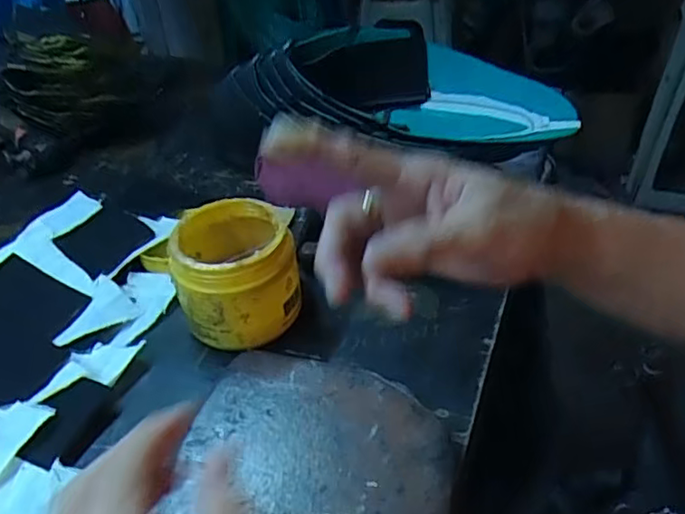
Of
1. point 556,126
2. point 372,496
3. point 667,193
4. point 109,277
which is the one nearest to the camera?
point 372,496

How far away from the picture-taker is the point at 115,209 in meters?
0.62

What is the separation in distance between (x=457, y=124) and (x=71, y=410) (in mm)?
463

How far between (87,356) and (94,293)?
0.210 ft

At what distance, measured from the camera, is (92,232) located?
0.61 m

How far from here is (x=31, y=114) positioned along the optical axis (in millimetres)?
798

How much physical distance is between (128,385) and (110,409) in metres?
0.02

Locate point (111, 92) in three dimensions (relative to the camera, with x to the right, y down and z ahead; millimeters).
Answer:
(-278, -198, 732)

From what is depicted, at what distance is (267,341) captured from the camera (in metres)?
0.47

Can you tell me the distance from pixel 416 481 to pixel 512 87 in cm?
43.5

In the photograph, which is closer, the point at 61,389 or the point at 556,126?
the point at 61,389

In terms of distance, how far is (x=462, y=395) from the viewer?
433 millimetres

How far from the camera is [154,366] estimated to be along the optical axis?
1.533ft

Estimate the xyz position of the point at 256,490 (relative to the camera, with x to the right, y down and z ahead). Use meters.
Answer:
(-0.051, 0.138, 0.363)

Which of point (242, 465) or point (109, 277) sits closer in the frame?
point (242, 465)

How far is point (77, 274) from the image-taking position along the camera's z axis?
535 millimetres

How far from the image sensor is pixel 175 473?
0.37 m

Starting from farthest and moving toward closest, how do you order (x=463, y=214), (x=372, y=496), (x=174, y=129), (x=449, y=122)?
(x=174, y=129) → (x=449, y=122) → (x=372, y=496) → (x=463, y=214)

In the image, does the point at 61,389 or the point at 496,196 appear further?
the point at 61,389

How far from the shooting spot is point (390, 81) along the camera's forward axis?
0.67m

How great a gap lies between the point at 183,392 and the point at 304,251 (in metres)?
0.16

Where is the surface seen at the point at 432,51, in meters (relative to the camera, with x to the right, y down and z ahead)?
(0.095, -0.220, 0.667)

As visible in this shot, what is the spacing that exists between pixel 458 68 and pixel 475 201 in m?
0.40
